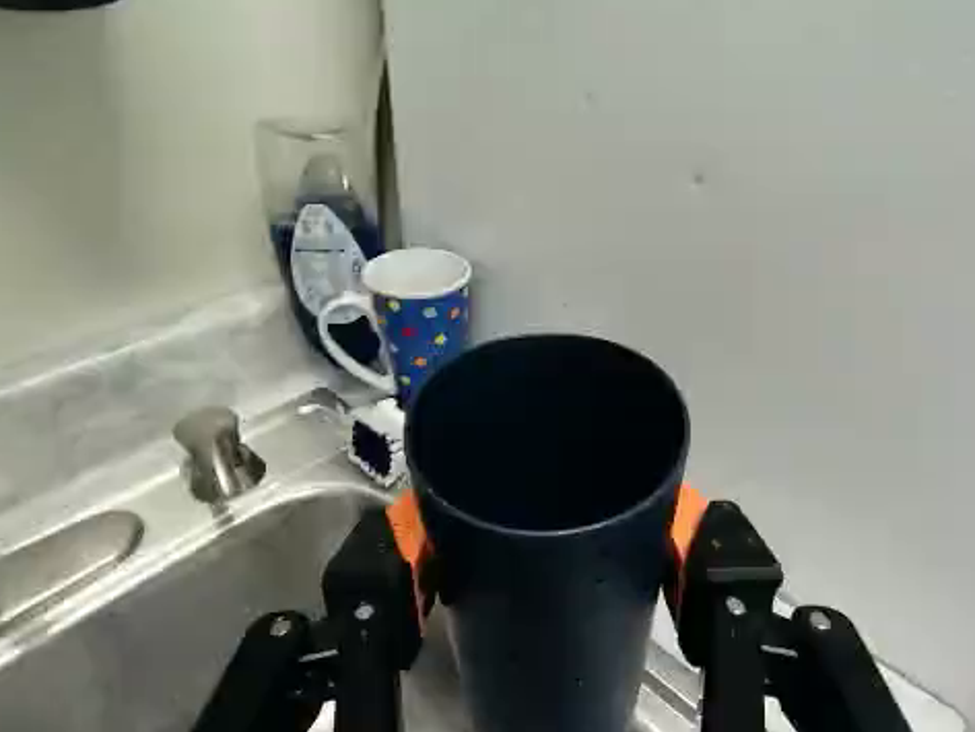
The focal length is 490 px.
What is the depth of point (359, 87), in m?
0.434
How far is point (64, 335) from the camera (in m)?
0.361
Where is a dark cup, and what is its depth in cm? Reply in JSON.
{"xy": [547, 440], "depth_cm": 18.0}
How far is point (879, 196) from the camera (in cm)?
22.6
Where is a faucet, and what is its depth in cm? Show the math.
Position in the image: (225, 467)
Edge pixels: (194, 411), (236, 494)
Span in pixels = √((236 − 194)² + (494 − 411)²) = 93 px
True span ≈ 7.1 cm
Distance from the camera = focal length × true span ÷ span in pixels = 490 × 7.1 ÷ 93 = 37.4 cm
